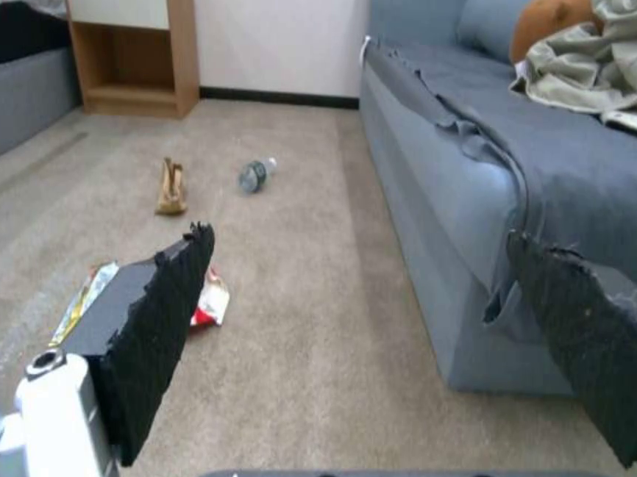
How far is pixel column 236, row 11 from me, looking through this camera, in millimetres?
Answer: Approximately 1745 mm
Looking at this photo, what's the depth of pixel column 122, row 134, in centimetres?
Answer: Approximately 142.1 cm
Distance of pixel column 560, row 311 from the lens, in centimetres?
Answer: Approximately 9.5 cm
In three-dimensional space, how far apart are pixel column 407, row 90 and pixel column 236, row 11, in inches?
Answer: Approximately 48.4 in
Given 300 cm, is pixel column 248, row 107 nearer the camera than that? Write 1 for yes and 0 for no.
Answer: 1
